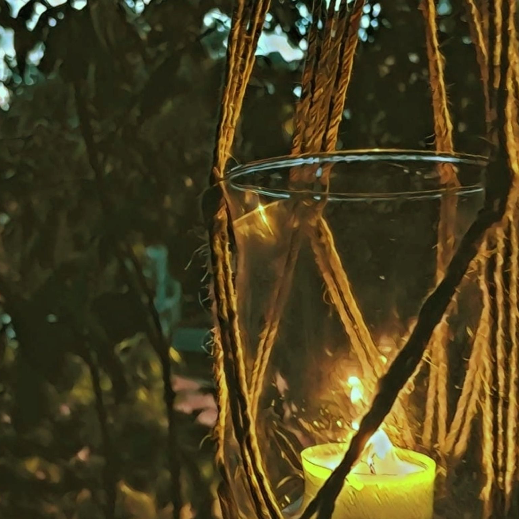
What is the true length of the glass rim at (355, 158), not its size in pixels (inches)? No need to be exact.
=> About 4 inches
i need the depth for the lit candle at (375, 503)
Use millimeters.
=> About 424 millimeters
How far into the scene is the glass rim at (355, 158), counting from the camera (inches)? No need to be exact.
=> About 17 inches
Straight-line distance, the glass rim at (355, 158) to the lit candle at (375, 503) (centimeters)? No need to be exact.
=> About 13 centimeters
